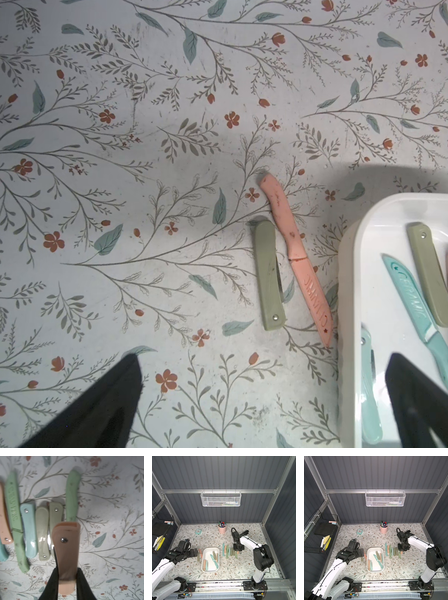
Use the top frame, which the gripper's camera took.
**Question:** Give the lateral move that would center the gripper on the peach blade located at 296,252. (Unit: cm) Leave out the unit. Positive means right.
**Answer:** 3.4

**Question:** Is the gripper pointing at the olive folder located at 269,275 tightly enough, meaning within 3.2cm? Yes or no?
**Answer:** no

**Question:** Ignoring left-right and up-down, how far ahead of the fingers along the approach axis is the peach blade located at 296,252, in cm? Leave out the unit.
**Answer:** 15.0

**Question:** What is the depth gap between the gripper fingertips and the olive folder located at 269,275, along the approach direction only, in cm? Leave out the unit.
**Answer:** 13.5

